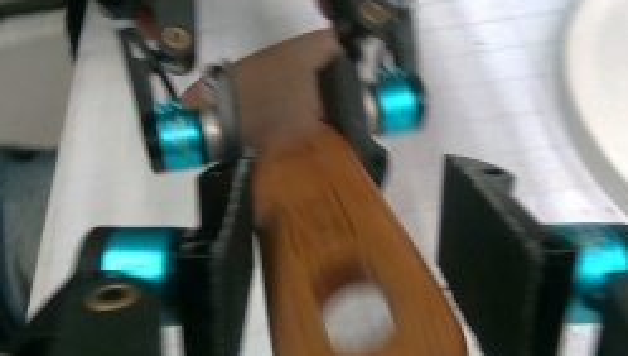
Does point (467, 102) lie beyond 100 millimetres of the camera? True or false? true
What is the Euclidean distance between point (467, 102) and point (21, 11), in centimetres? 149.6 centimetres or so.
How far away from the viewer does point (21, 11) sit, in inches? 55.5 inches or so.
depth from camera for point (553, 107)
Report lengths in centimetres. Somewhere near 23.3 centimetres.
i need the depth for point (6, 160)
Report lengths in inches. Close to 12.9 inches.
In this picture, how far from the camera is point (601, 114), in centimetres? It's 21.5 centimetres away.
